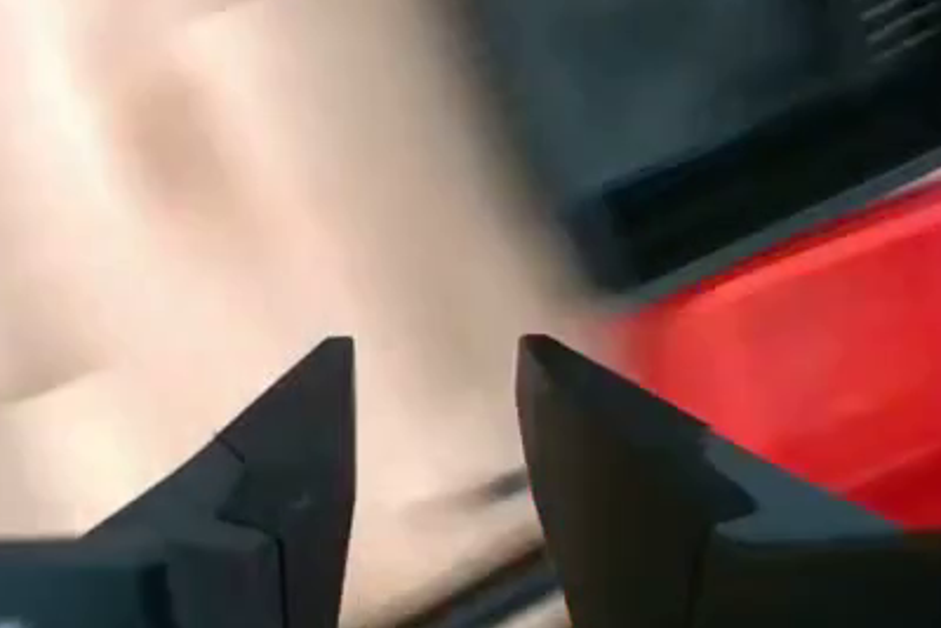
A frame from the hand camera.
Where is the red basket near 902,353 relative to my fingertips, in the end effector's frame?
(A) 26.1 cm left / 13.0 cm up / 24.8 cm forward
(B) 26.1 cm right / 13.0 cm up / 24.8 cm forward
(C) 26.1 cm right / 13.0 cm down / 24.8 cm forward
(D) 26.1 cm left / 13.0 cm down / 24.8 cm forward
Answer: (C)
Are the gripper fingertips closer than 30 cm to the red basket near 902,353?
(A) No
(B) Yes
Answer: (A)
